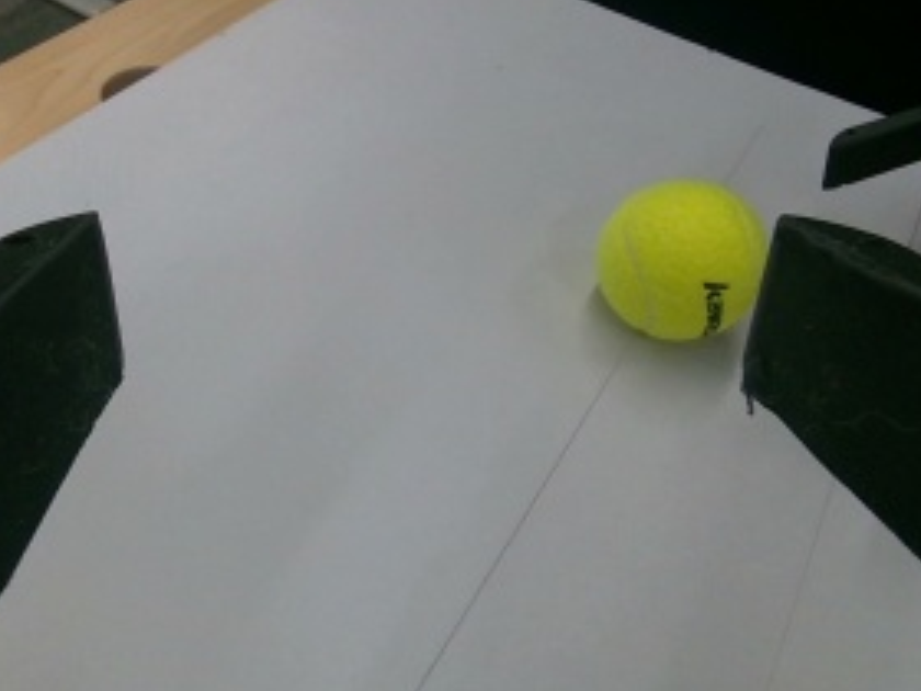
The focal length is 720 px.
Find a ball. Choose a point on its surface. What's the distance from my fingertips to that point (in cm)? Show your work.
Where the fingertips would meet: pixel (418, 278), depth ≈ 10.8 cm
Ball: pixel (682, 261), depth ≈ 27.0 cm
Forward = object depth − fingertip depth = 27.0 − 10.8 = 16.2 cm
Right of the fingertips ≈ 10.7 cm
Down from the fingertips ≈ -1.4 cm
Distance = √(forward² + right² + down²) = √(16.2² + 10.7² + (-1.4)²) = 19.5 cm
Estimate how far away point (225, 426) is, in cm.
27.3
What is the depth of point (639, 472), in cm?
27.4
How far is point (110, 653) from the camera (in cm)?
22.1
